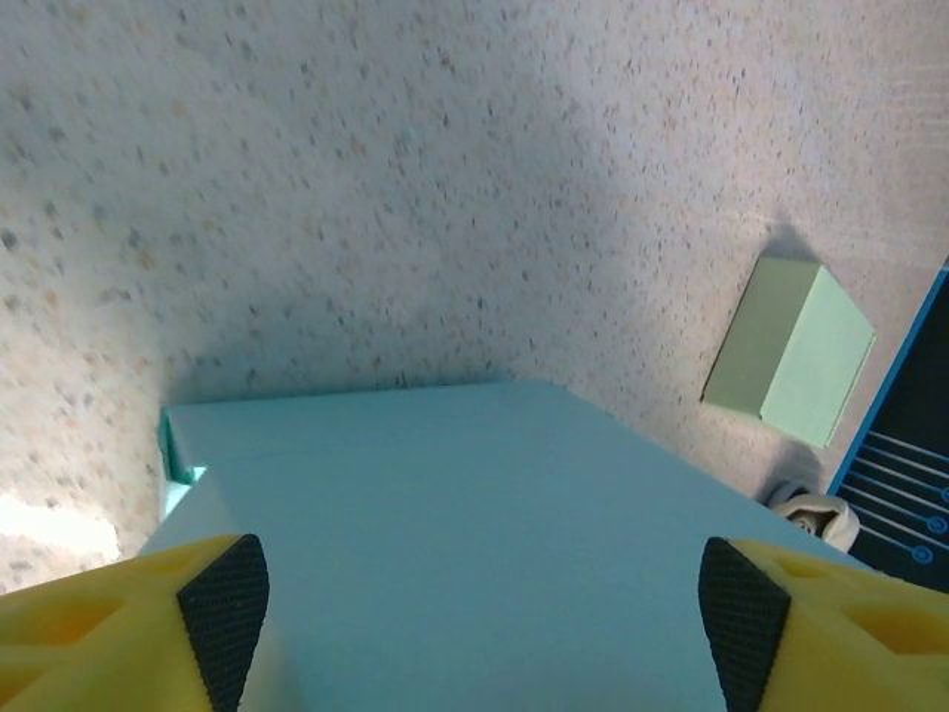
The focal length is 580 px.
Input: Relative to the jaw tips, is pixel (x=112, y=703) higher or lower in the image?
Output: lower
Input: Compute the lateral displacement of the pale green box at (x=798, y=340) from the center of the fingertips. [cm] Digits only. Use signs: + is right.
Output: +19.9
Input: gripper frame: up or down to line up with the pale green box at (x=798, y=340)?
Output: down
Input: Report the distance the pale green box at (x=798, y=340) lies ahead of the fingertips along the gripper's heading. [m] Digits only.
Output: 0.265
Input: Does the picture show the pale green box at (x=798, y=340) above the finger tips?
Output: yes
